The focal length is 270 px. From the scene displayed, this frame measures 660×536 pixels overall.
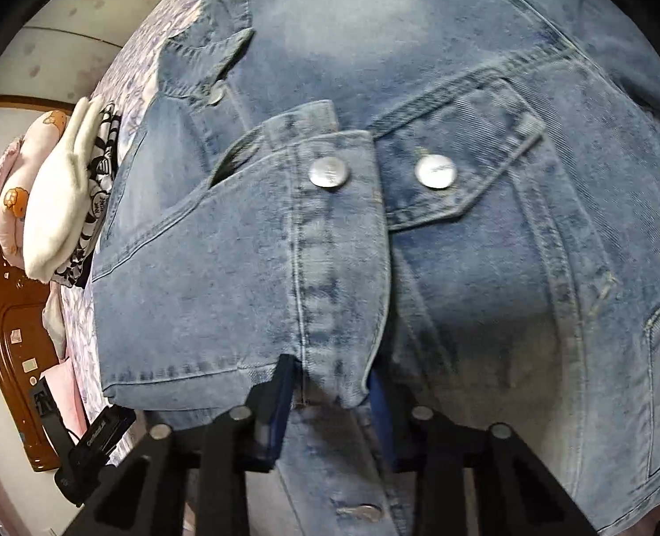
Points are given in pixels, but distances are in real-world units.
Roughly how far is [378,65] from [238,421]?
6.92 inches

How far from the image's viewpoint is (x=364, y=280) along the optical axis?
0.12 metres

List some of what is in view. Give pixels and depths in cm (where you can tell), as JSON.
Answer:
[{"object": "jacket", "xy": [461, 296], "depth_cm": 10.2}, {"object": "wooden headboard", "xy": [15, 340]}, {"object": "white garment", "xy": [59, 207]}]

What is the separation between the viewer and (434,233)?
0.11 meters

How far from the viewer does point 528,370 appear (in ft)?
0.28

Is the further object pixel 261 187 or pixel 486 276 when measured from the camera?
pixel 261 187

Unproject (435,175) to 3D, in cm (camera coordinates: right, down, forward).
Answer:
(4.5, -4.1, 10.6)

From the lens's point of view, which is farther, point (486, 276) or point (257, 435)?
point (486, 276)

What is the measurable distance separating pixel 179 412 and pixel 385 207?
0.760 ft

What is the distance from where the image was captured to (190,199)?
177mm

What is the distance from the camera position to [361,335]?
0.393 feet

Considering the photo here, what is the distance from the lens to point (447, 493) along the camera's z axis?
40 millimetres

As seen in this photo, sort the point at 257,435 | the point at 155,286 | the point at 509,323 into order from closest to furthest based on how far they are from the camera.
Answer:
1. the point at 257,435
2. the point at 509,323
3. the point at 155,286

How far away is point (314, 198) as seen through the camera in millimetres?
130

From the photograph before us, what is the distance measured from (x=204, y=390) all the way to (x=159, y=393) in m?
0.07

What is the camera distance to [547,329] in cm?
8.2

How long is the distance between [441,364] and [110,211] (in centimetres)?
42.0

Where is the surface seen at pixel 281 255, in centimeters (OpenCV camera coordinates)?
(-2.5, -0.7, 13.8)
